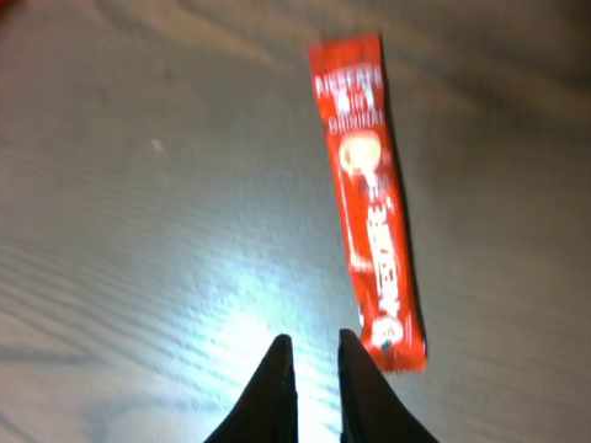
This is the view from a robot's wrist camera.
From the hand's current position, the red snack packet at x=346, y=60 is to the right.
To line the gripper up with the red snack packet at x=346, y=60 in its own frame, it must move 0.061 meters up.
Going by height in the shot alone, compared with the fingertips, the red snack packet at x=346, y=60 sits higher.
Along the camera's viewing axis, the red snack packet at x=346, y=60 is 0.184 meters out.
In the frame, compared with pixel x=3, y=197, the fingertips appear lower.
